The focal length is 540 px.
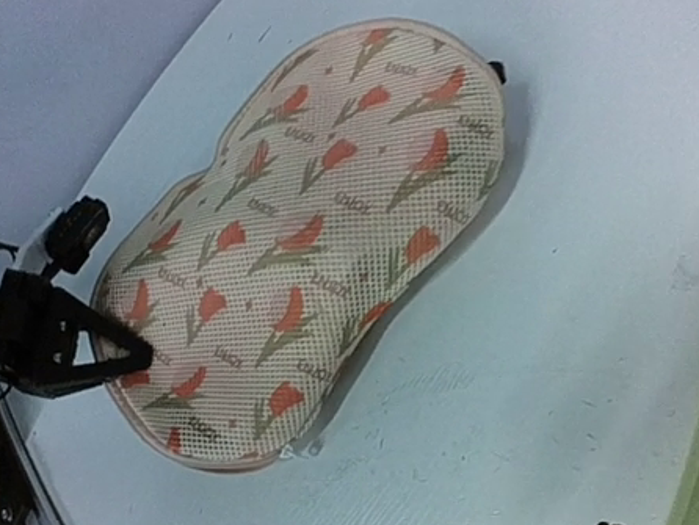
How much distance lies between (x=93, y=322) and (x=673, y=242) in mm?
355

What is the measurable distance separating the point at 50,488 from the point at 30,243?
0.860 ft

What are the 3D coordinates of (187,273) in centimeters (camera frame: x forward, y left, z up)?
(33.5, 10.4, -0.6)

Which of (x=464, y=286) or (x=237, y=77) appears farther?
(x=237, y=77)

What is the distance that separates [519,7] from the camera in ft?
1.268

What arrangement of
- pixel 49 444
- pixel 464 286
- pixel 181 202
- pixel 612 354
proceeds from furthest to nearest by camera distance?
pixel 49 444 → pixel 181 202 → pixel 464 286 → pixel 612 354

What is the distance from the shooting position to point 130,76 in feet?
2.039

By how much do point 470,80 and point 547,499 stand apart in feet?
0.769

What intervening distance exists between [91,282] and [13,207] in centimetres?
18.2

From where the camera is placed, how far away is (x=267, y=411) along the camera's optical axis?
0.302 m

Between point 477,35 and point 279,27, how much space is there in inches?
9.31

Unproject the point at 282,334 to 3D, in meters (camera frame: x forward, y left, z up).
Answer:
(0.305, 0.038, -0.041)

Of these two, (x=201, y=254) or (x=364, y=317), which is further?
(x=201, y=254)

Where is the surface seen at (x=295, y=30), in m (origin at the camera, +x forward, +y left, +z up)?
(0.521, 0.057, 0.239)

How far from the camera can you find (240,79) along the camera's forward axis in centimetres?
53.1

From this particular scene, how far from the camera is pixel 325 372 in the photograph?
0.303m

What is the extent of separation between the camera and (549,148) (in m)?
0.323

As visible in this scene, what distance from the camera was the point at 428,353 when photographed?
30.9 centimetres

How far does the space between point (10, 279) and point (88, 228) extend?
7.3cm

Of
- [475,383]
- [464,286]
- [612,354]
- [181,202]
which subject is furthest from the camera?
[181,202]

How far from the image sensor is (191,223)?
0.349 m

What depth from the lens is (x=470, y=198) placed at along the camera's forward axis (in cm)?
29.7
